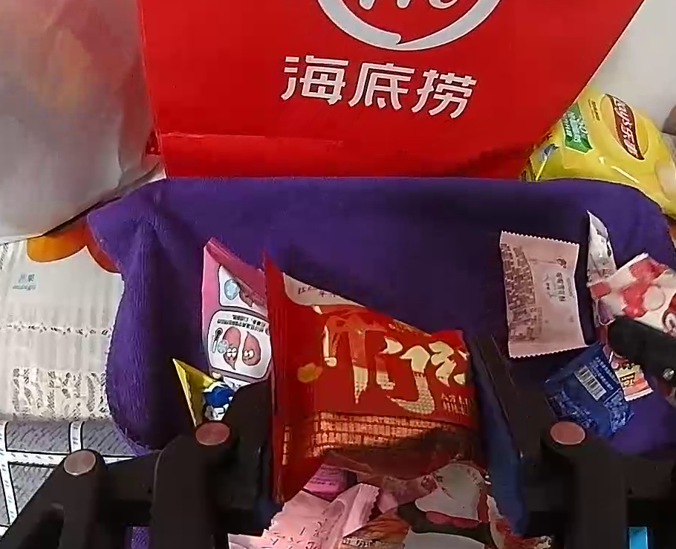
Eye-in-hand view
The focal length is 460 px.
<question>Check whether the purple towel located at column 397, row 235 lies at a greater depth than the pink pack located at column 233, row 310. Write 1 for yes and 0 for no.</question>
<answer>1</answer>
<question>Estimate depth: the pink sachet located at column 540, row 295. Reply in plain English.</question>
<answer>About 0.246 metres from the camera.</answer>
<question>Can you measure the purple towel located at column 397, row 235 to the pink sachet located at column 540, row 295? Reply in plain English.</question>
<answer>I'd say 0.091 metres.</answer>
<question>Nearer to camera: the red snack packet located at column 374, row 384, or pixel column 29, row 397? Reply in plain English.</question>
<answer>The red snack packet located at column 374, row 384, it seems.</answer>
